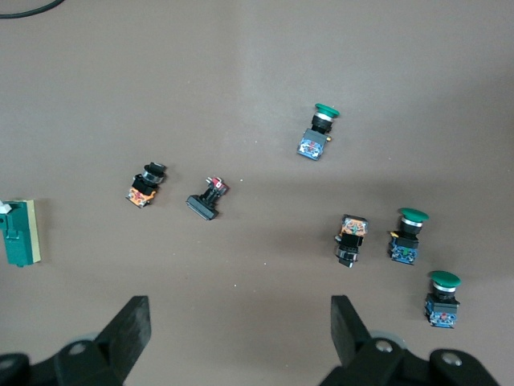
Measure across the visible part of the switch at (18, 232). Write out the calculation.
Real size ≈ 12.4 cm
Edges: (15, 200), (23, 266)
Size in pixels = √((23 - 15)² + (266 - 200)²) = 66 px
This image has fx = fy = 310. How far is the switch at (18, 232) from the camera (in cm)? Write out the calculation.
Distance from the camera = focal length × real size / size in pixels = 310 × 12.4 / 66 = 58.2 cm
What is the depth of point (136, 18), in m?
0.497
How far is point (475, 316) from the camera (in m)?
0.477
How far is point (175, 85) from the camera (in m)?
0.503
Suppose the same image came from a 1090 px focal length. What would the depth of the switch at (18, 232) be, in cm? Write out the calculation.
Distance from the camera = focal length × real size / size in pixels = 1090 × 12.4 / 66 = 204.8 cm
